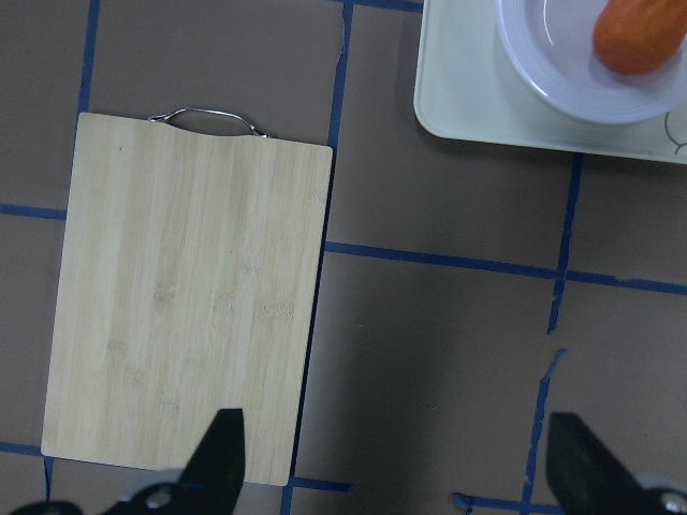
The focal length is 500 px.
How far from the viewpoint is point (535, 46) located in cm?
46.8

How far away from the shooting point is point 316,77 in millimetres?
479

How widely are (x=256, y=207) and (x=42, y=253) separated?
0.702 feet

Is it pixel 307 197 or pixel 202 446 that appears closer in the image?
pixel 202 446

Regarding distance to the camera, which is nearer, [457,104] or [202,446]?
[202,446]

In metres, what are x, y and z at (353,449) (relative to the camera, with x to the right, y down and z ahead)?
(0.007, 0.189, 0.497)

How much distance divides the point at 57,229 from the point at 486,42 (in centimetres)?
45.2

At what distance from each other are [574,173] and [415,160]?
156mm

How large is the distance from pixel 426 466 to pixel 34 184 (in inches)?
18.63

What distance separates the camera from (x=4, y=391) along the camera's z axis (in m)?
0.49

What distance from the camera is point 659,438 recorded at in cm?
49.8

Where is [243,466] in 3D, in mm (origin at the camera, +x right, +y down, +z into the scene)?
(-31, 62, 150)

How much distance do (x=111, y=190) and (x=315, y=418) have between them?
295 millimetres

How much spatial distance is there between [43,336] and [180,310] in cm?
14.2

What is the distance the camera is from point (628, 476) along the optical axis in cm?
11.3

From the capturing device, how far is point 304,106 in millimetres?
480

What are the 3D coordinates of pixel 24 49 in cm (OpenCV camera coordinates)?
(-30.8, -20.0, 47.3)

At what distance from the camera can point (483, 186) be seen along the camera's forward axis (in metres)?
0.49

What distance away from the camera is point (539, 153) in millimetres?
485

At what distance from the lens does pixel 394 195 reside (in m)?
0.48
